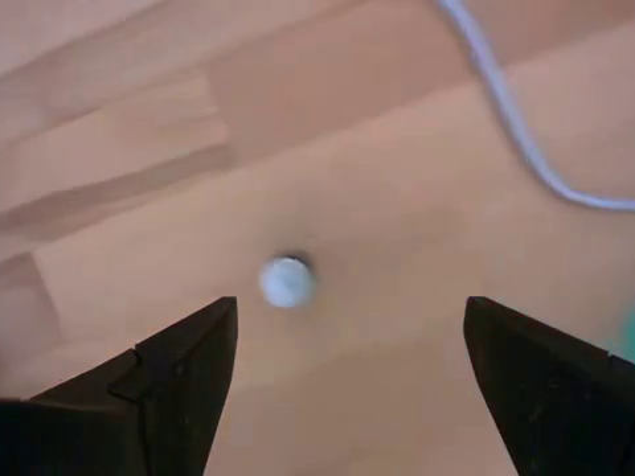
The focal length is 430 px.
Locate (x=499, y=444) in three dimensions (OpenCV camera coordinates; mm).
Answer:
(82, 94, 195)

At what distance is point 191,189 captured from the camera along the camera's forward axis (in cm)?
18.7

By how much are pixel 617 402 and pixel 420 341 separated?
0.431ft

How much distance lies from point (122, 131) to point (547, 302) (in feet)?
0.661

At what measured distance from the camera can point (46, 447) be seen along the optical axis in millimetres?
46

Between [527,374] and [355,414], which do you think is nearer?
[527,374]

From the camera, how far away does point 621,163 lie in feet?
0.615

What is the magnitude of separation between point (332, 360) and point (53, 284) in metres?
0.132

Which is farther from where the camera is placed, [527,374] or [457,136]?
[457,136]

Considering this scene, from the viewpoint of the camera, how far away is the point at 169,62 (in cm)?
18.4

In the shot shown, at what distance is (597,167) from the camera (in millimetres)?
187

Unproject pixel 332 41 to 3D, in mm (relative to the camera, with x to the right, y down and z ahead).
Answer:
(6, -84, 184)

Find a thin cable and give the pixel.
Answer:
(520, 126)

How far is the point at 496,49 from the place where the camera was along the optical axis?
0.184 metres

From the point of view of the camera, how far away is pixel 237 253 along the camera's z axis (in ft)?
0.621

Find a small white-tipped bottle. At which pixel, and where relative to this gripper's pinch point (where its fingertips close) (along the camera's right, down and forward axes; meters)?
[286, 280], offset (-0.017, -0.004, 0.056)

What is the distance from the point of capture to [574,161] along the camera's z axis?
0.615 ft

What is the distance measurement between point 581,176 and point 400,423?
134 mm
